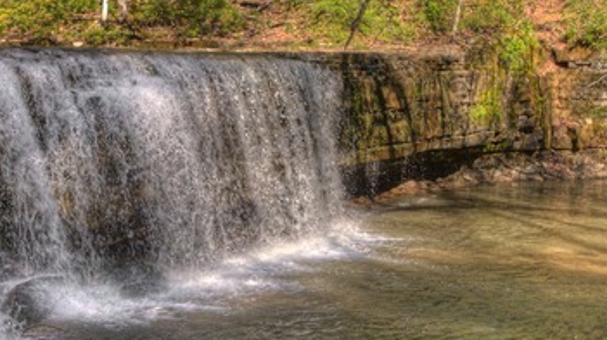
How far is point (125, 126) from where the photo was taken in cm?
929

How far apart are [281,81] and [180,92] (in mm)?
1931

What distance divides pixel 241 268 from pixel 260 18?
948 cm

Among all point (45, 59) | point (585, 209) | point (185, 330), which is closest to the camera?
point (185, 330)

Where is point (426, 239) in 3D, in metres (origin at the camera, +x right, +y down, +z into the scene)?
(1.66, 0.93, 10.46)

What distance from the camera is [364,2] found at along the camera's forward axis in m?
10.7

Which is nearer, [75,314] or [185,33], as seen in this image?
[75,314]

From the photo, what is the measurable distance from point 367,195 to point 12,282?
6791mm

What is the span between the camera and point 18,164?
831 centimetres

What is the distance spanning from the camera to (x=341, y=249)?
33.1 ft

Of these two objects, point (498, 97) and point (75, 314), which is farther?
point (498, 97)

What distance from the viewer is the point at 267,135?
36.3 feet

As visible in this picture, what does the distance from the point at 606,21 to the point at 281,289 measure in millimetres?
5361

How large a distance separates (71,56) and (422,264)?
16.3 ft

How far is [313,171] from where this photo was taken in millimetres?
11704

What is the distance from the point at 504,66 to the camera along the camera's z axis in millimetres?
14658

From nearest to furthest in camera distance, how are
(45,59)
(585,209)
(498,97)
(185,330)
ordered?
(185,330) < (45,59) < (585,209) < (498,97)

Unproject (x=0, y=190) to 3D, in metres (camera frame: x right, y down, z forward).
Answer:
(-3.22, 0.22, 8.13)

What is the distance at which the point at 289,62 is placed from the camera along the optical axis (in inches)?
460

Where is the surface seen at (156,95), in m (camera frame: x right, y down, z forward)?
(-1.88, -0.95, 9.75)

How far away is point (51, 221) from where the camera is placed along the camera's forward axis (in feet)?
27.3

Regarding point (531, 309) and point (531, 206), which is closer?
point (531, 309)

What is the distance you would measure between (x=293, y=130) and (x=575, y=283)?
4727mm
